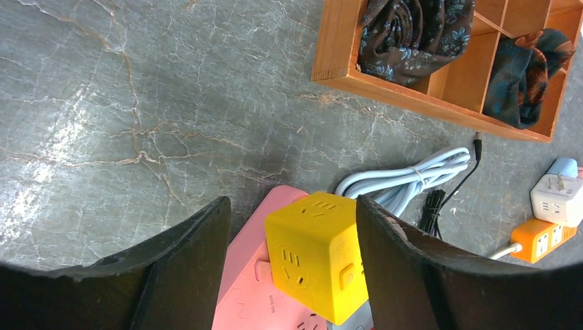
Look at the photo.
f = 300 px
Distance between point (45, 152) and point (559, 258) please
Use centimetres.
82.5 centimetres

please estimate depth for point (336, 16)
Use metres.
0.225 metres

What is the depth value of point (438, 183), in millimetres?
336 millimetres

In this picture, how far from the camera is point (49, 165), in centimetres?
17.2 centimetres

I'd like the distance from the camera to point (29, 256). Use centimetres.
17.5 centimetres

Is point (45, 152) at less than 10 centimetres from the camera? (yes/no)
no

